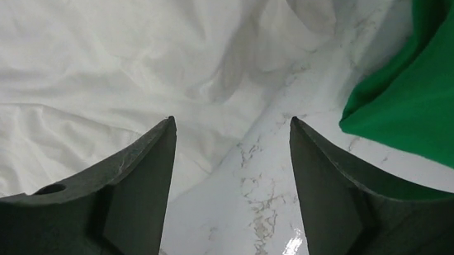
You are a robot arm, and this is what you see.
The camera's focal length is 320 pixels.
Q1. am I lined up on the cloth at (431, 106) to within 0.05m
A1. No

